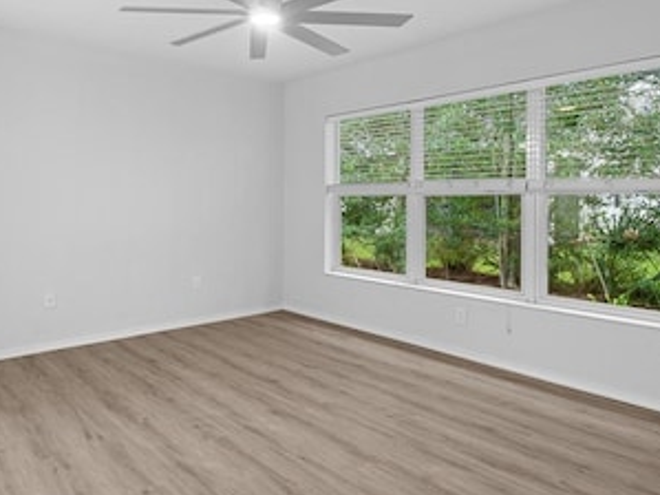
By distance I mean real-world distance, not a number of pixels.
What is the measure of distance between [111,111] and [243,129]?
139 centimetres

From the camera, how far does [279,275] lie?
19.2ft

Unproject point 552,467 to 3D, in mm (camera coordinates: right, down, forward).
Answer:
(946, 946, 2741)

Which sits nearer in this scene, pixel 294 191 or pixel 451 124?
pixel 451 124

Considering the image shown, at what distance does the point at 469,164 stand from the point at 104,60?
3023mm

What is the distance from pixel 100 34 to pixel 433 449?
11.4ft

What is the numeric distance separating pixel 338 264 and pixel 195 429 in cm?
281

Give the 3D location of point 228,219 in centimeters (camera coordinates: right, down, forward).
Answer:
(-102, -29, 536)

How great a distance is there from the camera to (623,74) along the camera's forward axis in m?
3.62

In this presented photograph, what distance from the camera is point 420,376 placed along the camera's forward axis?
3.92m

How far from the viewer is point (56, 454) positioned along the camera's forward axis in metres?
2.54

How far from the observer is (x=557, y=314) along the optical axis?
12.8ft

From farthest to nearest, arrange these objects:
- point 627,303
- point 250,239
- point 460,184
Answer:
1. point 250,239
2. point 460,184
3. point 627,303

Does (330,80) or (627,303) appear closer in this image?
(627,303)

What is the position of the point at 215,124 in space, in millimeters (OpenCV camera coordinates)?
(-1116, -1180, 5139)

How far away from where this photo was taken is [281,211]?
5.81 meters

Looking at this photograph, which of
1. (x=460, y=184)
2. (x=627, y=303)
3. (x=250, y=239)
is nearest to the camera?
(x=627, y=303)

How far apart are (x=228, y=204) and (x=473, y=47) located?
2.57 meters

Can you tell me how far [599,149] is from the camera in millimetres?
3776

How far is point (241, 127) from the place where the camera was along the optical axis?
17.6 feet

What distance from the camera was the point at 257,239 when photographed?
18.4 feet

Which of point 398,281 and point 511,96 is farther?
point 398,281

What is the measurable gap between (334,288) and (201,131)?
1.92m
